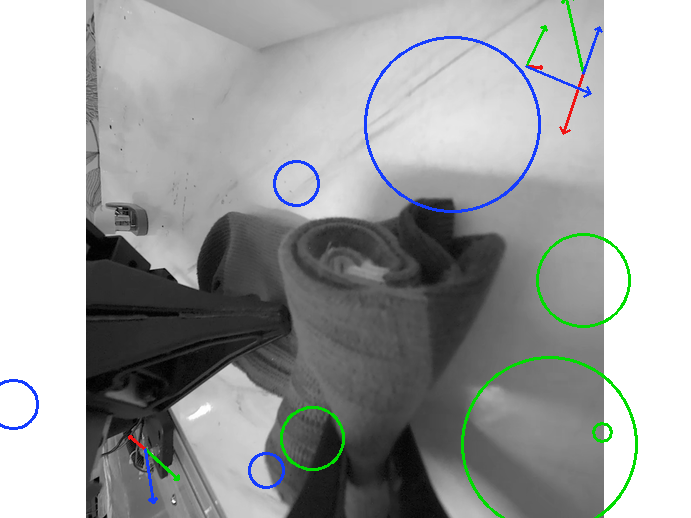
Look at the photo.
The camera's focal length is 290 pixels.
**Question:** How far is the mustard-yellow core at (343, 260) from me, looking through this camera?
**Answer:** It's about 8.2 cm away.

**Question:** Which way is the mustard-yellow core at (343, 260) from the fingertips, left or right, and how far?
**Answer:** Maybe 0.5 cm left.

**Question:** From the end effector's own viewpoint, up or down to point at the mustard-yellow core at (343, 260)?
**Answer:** Up, in the camera frame.

